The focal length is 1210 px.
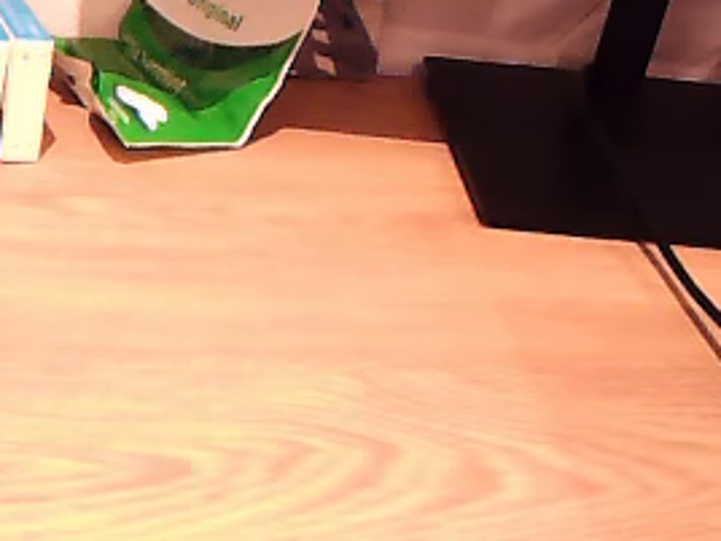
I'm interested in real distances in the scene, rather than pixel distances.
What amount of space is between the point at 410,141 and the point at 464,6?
10.6cm

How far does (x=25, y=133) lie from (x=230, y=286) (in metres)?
0.12

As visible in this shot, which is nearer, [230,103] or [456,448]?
[456,448]

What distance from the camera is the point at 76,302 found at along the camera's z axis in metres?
0.40

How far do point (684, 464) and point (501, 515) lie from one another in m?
0.07

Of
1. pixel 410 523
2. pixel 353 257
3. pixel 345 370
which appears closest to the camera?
pixel 410 523

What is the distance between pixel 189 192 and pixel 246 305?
0.09 m

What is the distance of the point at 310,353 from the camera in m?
0.40

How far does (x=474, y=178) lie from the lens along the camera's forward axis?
53.3 cm

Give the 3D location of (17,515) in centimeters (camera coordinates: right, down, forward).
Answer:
(-8.9, 6.4, 30.7)

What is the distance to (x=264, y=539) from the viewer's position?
317mm

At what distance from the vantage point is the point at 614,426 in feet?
1.30

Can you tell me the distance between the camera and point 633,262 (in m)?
0.50

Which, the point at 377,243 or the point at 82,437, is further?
the point at 377,243

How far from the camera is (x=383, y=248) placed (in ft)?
1.56

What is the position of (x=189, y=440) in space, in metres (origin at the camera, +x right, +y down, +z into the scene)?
(-0.049, 0.049, 0.349)

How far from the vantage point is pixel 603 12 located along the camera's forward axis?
65.6 cm

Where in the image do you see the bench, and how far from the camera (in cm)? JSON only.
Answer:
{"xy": [6, 450], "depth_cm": 32.8}
